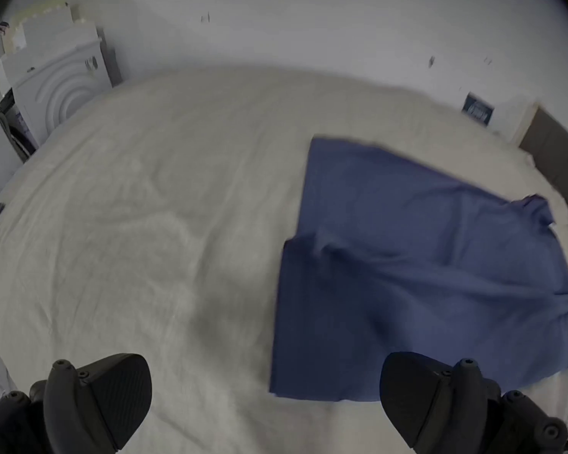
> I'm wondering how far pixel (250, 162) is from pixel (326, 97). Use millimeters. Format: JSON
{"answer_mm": 323}
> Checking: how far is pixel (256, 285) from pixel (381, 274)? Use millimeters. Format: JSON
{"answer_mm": 114}
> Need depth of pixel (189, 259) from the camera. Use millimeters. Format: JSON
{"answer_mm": 184}
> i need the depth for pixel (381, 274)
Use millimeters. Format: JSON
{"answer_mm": 185}
